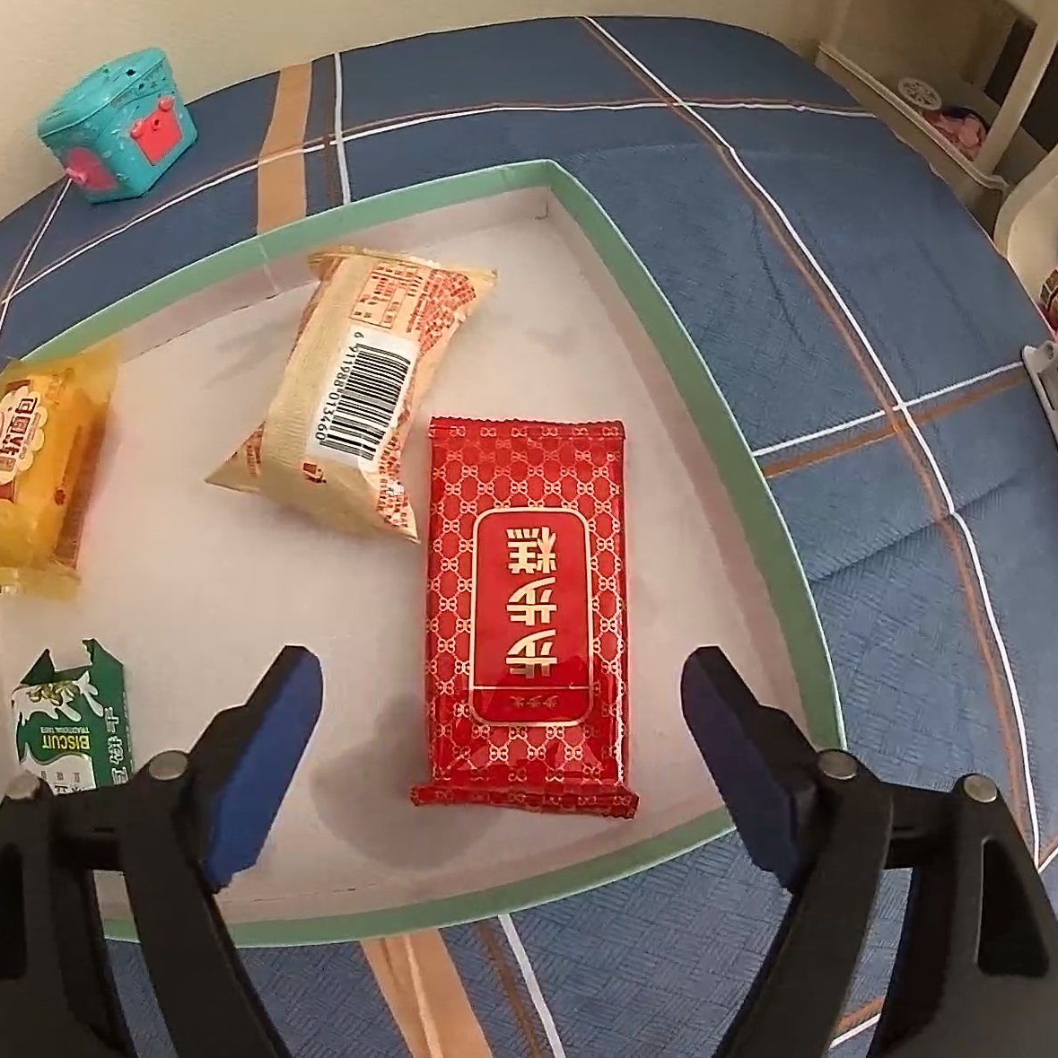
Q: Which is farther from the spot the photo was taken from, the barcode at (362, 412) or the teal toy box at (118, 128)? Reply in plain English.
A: The more distant is the teal toy box.
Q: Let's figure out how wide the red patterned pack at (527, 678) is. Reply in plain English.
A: Around 5.4 centimetres across.
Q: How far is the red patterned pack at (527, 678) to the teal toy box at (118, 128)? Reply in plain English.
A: About 36.3 centimetres.
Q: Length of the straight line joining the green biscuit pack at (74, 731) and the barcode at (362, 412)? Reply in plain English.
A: About 13.6 centimetres.
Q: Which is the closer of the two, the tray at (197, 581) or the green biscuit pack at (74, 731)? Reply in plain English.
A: The green biscuit pack sits closer.
